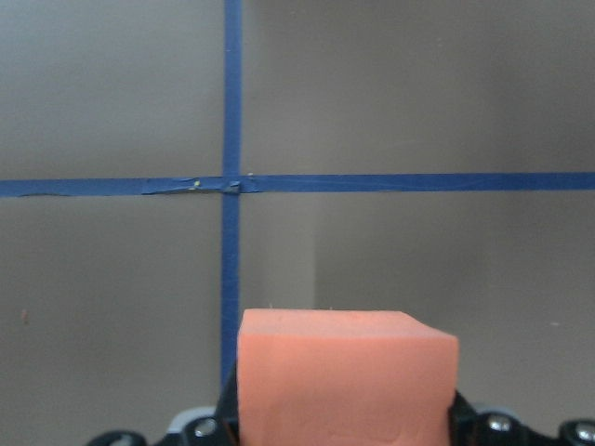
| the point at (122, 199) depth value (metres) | 0.242 |
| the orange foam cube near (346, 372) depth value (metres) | 0.111 |
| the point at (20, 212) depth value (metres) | 0.242 |
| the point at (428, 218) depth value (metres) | 0.239 |
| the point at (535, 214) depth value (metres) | 0.237 |
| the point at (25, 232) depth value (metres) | 0.241 |
